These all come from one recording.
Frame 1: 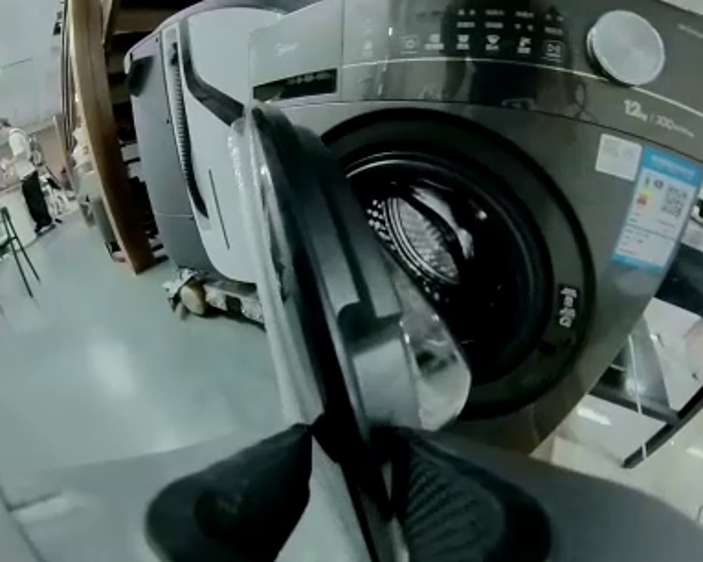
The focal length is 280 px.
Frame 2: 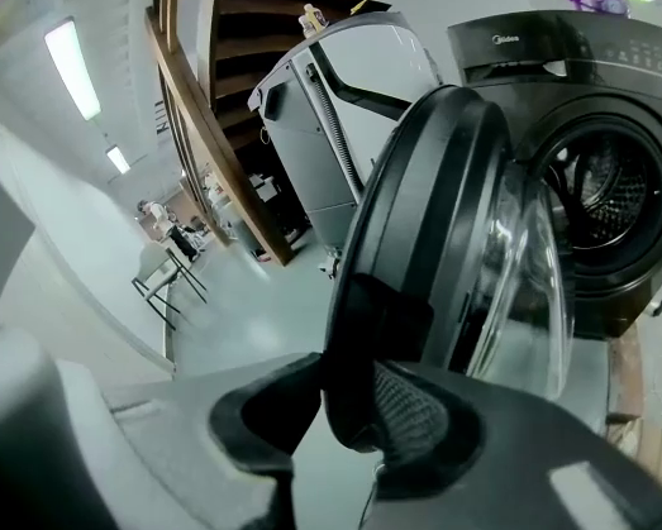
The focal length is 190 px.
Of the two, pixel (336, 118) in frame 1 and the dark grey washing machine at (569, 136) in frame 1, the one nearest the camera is the dark grey washing machine at (569, 136) in frame 1.
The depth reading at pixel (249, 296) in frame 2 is 1482 millimetres.
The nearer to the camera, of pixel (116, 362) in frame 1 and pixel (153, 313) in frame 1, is pixel (116, 362) in frame 1.
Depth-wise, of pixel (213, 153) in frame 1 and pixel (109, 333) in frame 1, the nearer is pixel (213, 153) in frame 1.
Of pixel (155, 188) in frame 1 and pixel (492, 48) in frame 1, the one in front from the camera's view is pixel (492, 48) in frame 1.
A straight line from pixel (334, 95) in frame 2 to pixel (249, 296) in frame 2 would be 1427 millimetres long.
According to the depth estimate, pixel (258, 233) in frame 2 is 1419 millimetres from the camera.
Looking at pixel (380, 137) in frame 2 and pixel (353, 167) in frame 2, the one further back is pixel (353, 167) in frame 2.
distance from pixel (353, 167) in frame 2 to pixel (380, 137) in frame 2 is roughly 138 millimetres
